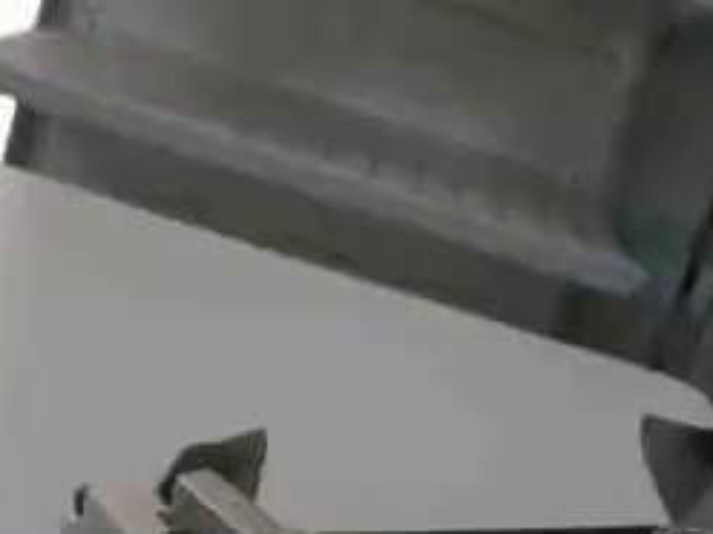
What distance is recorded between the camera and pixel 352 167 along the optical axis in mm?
1189

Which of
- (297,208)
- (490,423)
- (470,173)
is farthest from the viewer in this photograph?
(297,208)

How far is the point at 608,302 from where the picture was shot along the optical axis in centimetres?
132.4

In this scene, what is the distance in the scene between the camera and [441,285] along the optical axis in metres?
1.516

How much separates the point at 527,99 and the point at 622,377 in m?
0.918

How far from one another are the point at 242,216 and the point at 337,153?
327 mm

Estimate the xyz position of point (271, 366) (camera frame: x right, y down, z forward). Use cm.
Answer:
(-4.0, 4.8, 47.1)

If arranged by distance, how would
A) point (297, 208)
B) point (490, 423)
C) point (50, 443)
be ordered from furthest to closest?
point (297, 208) → point (490, 423) → point (50, 443)

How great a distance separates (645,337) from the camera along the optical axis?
1.114 meters

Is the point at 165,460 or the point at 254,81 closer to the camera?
the point at 165,460

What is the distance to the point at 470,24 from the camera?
56.33 inches

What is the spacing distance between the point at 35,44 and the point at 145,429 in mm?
1035

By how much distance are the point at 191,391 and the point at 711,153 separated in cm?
81.6

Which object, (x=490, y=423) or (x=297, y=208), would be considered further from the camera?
(x=297, y=208)

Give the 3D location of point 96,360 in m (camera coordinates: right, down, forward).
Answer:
(-0.113, 0.041, 0.429)

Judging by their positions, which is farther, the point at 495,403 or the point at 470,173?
the point at 470,173

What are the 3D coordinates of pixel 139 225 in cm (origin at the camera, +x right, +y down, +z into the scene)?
(-13.3, -2.6, 60.3)

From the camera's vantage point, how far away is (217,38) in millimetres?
1489

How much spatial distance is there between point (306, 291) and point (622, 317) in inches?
29.88

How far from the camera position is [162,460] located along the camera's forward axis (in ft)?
1.215

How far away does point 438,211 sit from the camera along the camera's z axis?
1.147 meters

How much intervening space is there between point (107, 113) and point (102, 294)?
0.704 m

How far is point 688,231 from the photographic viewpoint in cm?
106.3
